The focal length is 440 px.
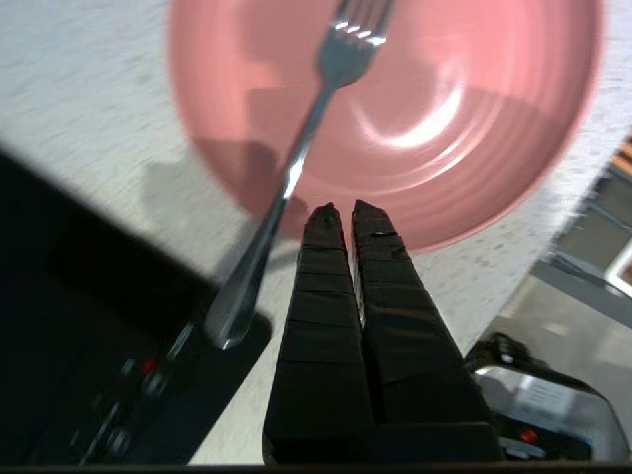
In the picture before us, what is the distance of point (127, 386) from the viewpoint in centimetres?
26.6

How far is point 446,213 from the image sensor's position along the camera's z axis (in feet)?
0.706

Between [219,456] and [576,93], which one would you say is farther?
[219,456]

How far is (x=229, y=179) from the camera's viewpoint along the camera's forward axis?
0.217 metres

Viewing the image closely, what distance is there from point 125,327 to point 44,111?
5.38 inches

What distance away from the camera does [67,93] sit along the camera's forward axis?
0.250 m

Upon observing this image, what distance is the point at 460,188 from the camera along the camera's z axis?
0.709 feet

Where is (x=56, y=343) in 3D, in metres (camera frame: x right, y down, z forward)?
(-0.162, 0.067, 0.266)

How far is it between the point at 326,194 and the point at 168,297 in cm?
11.3

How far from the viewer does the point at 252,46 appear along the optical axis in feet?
0.720

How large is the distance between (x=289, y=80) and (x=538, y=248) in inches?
5.95

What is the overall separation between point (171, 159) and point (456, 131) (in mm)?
156

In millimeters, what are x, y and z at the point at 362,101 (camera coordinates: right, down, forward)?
(23, -68, 219)

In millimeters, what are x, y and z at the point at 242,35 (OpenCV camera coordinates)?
(-37, -101, 218)

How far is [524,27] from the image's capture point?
20.2 centimetres

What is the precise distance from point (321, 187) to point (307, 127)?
0.105 feet

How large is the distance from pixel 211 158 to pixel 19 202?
13.6cm

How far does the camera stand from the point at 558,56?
198 millimetres

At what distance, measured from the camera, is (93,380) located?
0.267 meters
